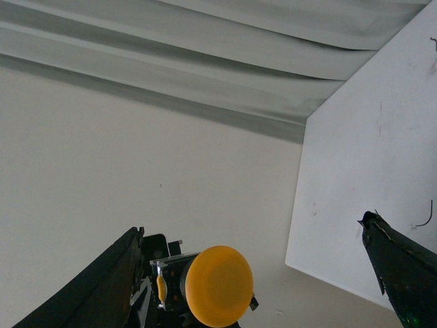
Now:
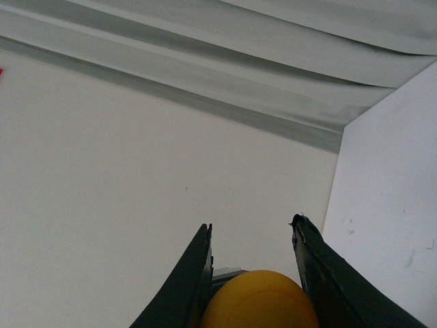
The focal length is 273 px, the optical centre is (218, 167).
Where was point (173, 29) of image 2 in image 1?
[136, 32]
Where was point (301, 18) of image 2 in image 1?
[252, 20]
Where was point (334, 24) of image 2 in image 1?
[282, 25]
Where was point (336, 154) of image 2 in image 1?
[301, 144]
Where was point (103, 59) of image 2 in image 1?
[71, 63]
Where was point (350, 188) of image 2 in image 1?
[313, 174]
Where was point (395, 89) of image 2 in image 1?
[345, 81]
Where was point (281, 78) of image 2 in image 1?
[243, 76]
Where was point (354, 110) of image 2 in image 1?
[312, 102]
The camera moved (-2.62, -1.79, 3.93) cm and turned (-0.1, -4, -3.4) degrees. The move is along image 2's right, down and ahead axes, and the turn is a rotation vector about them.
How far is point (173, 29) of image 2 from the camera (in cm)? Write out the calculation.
Same point in image 1: (136, 32)
Lens distortion: small
Corrected for the turn = (136, 32) rotated by (0.1, 4, 3.4) degrees = (164, 30)
Shift in x = 164 - 173 = -9 px, too small to triangulate
Depth: about 55.6 cm
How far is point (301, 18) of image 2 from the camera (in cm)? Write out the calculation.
Same point in image 1: (252, 20)
Lens distortion: small
Corrected for the turn = (252, 20) rotated by (0.1, 4, 3.4) degrees = (280, 20)
Shift in x = 280 - 301 = -21 px
Pixels from centre = 280 - 218 = 62 px
Depth = (focal length * move right - pixels from centre * move ahead) / shift = (273 * (-2.62) - 62 * 3.93) / (-21) = (-715.26 - 243.66) / (-21) = -958.92 / (-21) = 45.7 cm
